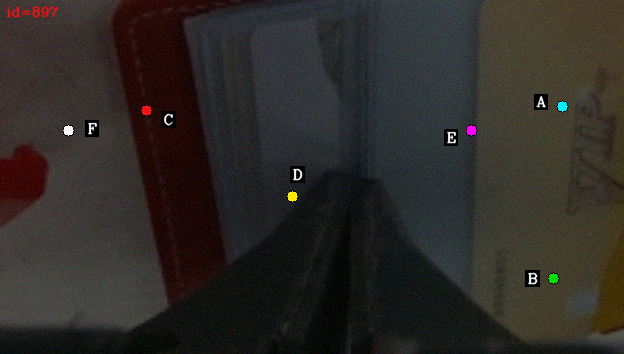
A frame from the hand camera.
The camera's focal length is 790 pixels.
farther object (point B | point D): point B
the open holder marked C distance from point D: 3 cm
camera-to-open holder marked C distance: 14 cm
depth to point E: 16 cm
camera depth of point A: 16 cm
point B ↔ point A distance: 4 cm
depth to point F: 15 cm
